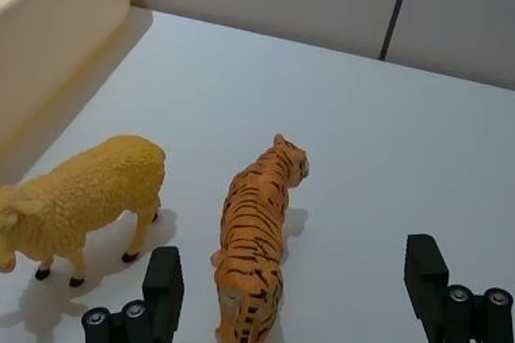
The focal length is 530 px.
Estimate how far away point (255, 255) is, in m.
0.18
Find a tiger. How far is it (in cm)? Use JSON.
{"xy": [256, 251], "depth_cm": 18.7}
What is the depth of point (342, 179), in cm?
31.7
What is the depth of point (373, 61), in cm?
42.3
